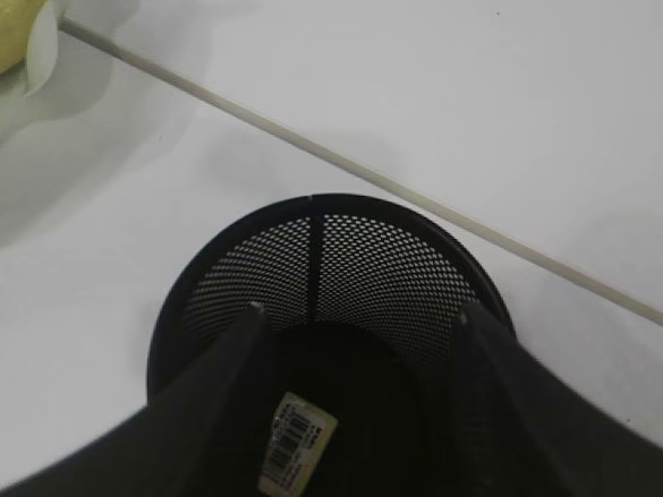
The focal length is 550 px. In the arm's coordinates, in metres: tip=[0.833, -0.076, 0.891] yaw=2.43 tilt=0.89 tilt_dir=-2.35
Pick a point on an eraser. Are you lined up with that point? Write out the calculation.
Eraser: at (292, 456)
Where the gripper would land, going straight down: (333, 391)
Offset right in the picture ≈ -0.014 m
Offset up in the picture ≈ -0.023 m
Picture right, in the arm's axes = (cos(yaw), sin(yaw)) = (cos(2.43), sin(2.43)) = (-0.757, 0.653)
Picture up, in the arm's axes = (-sin(yaw), cos(yaw)) = (-0.653, -0.757)
Move = offset right × picture right + offset up × picture up = -0.014 × (-0.757, 0.653) + (-0.023) × (-0.653, -0.757) = (0.026, 0.008) m
New position = tip + move = (0.833, -0.076) + (0.026, 0.008) = (0.859, -0.068) m
Distance to move = √(0.026² + 0.008²) = 0.027 m
Lined up (within 0.02 m)? 0.027 ≥ 0.02, so no
